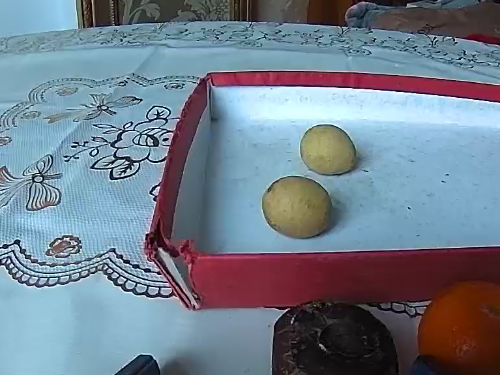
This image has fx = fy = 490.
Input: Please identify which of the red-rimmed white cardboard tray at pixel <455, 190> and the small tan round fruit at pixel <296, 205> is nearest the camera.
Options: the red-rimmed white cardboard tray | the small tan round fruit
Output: the small tan round fruit
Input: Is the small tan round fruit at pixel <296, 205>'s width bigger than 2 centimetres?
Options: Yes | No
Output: Yes
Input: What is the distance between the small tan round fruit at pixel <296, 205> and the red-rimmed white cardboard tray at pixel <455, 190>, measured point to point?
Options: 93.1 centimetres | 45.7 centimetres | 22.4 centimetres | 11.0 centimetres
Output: 11.0 centimetres
